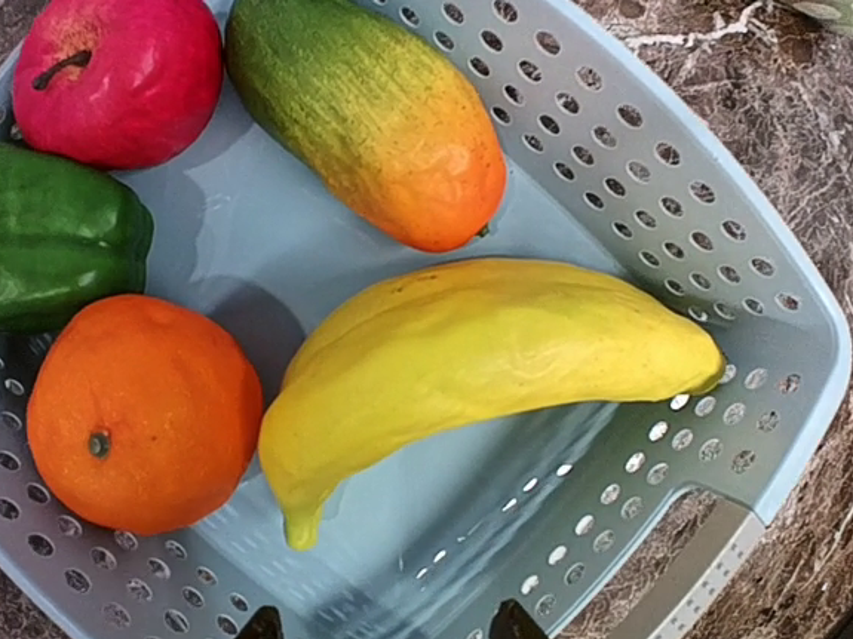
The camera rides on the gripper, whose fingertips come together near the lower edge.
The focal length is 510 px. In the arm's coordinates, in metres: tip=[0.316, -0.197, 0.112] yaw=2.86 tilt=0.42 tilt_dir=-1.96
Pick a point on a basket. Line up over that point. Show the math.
Basket: pixel (527, 507)
Going straight down, the gripper lands at: (376, 503)
Gap right in the picture ≈ 0.059 m
Gap up in the picture ≈ -0.005 m
Picture right, in the arm's axes = (cos(yaw), sin(yaw)) = (cos(2.86), sin(2.86)) = (-0.961, 0.278)
Picture up, in the arm's axes = (-sin(yaw), cos(yaw)) = (-0.278, -0.961)
Move = gap right * picture right + gap up * picture up = 0.059 * (-0.961, 0.278) + (-0.005) * (-0.278, -0.961) = (-0.055, 0.021) m
Goal = tip + move = (0.316, -0.197) + (-0.055, 0.021) = (0.261, -0.176) m
Distance to move = sqrt((-0.055)^2 + 0.021^2) = 0.059 m
Lined up before moving (within 0.02 m)? 0.059 >= 0.02, so no
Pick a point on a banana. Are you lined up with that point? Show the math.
Banana: pixel (454, 344)
Going straight down, the gripper lands at: (376, 503)
Gap right in the picture ≈ 0.017 m
Gap up in the picture ≈ 0.057 m
Picture right, in the arm's axes = (cos(yaw), sin(yaw)) = (cos(2.86), sin(2.86)) = (-0.961, 0.278)
Picture up, in the arm's axes = (-sin(yaw), cos(yaw)) = (-0.278, -0.961)
Move = gap right * picture right + gap up * picture up = 0.017 * (-0.961, 0.278) + 0.057 * (-0.278, -0.961) = (-0.032, -0.050) m
Goal = tip + move = (0.316, -0.197) + (-0.032, -0.050) = (0.284, -0.247) m
Distance to move = sqrt((-0.032)^2 + (-0.050)^2) = 0.059 m
Lined up (within 0.02 m)? 0.059 >= 0.02, so no
